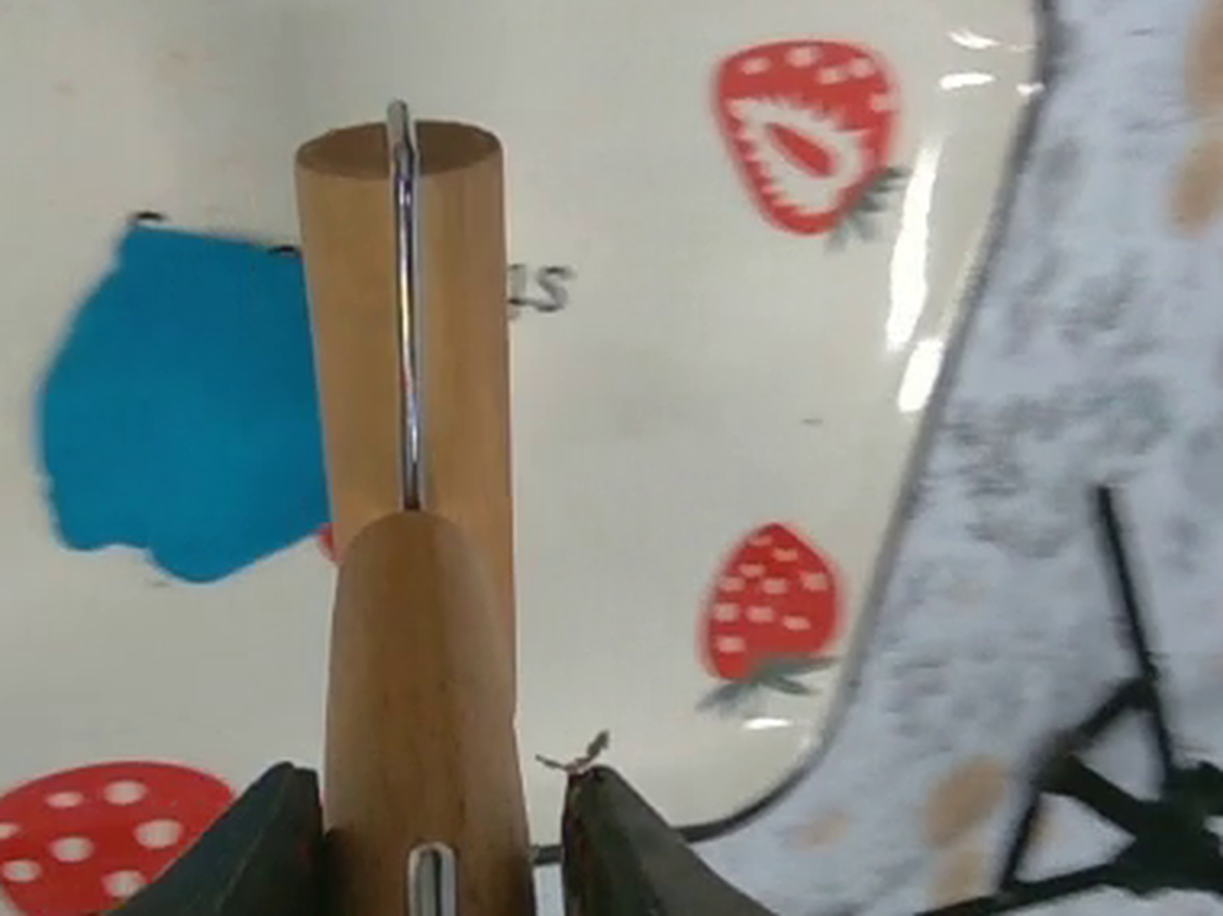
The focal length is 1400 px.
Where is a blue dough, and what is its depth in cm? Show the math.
Pixel: (179, 443)
Opposite edges: (157, 225), (193, 581)
Apparent size = √((193 - 157)² + (581 - 225)²) = 358 px
Physical size ≈ 8.2 cm
Distance = focal length × physical size / apparent size = 1400 × 8.2 / 358 = 32.1 cm
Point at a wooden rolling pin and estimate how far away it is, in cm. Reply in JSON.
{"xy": [456, 346], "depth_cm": 20.4}
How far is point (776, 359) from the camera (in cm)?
37.8
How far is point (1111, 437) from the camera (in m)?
0.458
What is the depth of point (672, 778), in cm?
43.5
